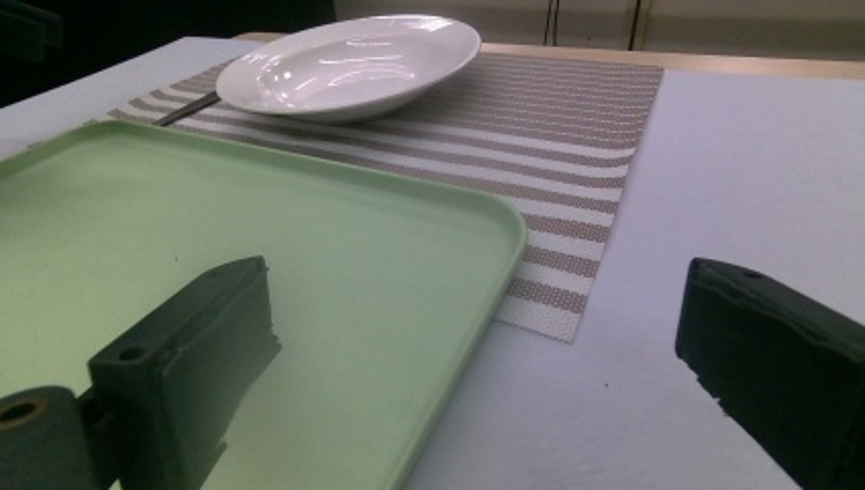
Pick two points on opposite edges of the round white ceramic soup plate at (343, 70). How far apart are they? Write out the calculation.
Physical span ≈ 19.3 cm
Edge pixels: (219, 92), (479, 49)
Span in pixels = √((479 − 219)² + (92 − 49)²) = 264 px
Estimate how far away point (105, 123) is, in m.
0.355
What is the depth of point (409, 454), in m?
0.133
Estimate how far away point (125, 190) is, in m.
0.286
